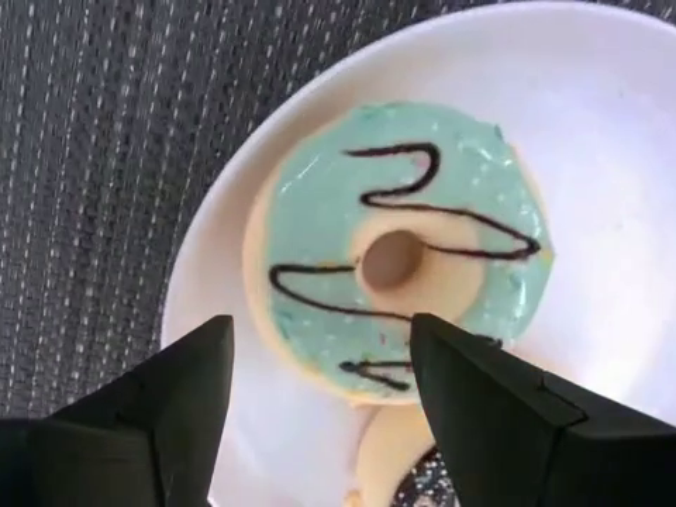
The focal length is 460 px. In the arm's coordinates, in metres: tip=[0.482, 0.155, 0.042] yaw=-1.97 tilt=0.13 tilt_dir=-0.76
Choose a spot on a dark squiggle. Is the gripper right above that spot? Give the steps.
Dark squiggle: pixel (483, 254)
Where the gripper would land: (323, 328)
Error right in the picture ≈ 0.039 m
Error up in the picture ≈ 0.019 m
Picture right, in the arm's axes = (cos(yaw), sin(yaw)) = (cos(-1.97), sin(-1.97)) = (-0.389, -0.921)
Picture up, in the arm's axes = (-sin(yaw), cos(yaw)) = (0.921, -0.389)
Move = error right * picture right + error up * picture up = 0.039 * (-0.389, -0.921) + 0.019 * (0.921, -0.389) = (0.002, -0.043) m
New position = tip + move = (0.482, 0.155) + (0.002, -0.043) = (0.484, 0.112) m
Length of the move = sqrt(0.002^2 + (-0.043)^2) = 0.043 m
Lined up (within 0.02 m)? 0.043 >= 0.02, so no
